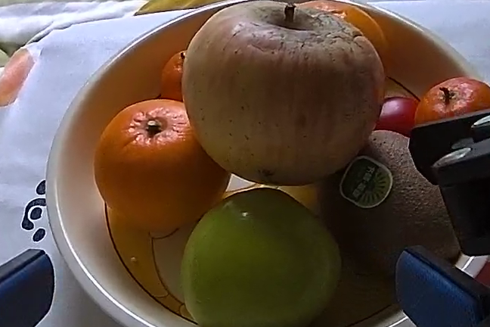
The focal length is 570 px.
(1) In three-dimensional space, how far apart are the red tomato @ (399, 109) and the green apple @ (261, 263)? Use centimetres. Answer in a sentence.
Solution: The straight-line distance between the red tomato @ (399, 109) and the green apple @ (261, 263) is 10.3 centimetres.
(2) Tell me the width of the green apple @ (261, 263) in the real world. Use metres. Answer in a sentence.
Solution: Edge to edge, the green apple @ (261, 263) spans 0.053 metres.
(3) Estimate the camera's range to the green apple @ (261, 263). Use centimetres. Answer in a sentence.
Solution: The estimated depth of the green apple @ (261, 263) from the camera is 17.8 centimetres.
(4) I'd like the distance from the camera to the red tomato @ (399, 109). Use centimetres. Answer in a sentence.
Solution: The z-distance from the camera to the red tomato @ (399, 109) is 24.0 centimetres.
